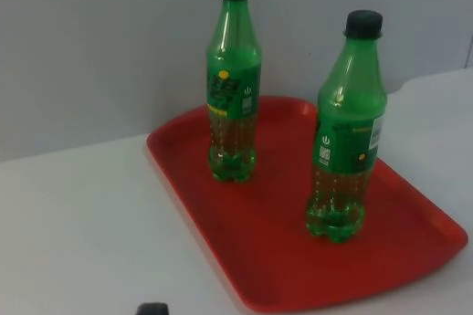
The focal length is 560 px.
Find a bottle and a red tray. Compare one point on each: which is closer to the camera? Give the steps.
Bottle: at (352, 97), depth ~ 49.6 cm
Red tray: at (281, 268), depth ~ 56.6 cm
Depths: 49.6 < 56.6
Closer to the camera: bottle
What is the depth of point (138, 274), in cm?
56.8
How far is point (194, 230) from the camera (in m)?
0.616
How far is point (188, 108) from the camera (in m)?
0.772
